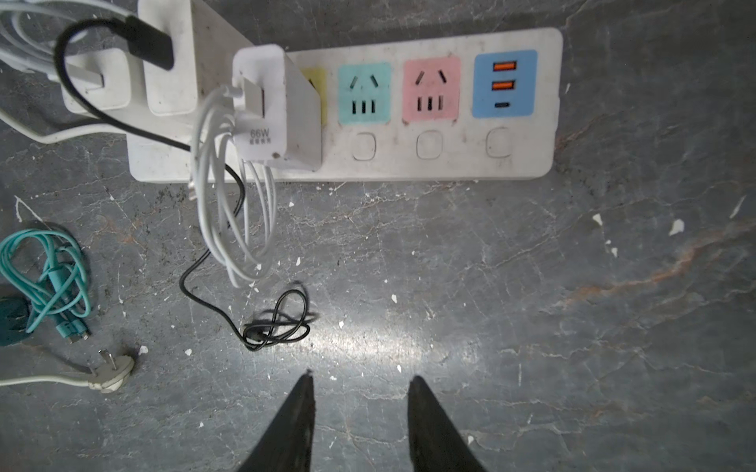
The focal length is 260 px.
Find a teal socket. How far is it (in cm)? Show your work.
Position in the image: (363, 92)
Endpoints: (337, 94), (390, 92)
Size in the image = √((390 - 337)² + (94 - 92)²) = 53 px
Real size ≈ 3.4 cm
Depth = focal length · real size / size in the image = 260 · 3.4 / 53 = 16.7 cm
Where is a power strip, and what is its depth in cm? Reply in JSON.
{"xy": [408, 163], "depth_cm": 17.1}
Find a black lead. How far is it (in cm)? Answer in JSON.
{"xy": [151, 43], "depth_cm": 11.8}
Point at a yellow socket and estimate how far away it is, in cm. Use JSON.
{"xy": [320, 85], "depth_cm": 17.3}
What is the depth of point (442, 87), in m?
0.162
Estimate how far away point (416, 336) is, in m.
0.215
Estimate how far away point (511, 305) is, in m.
0.200
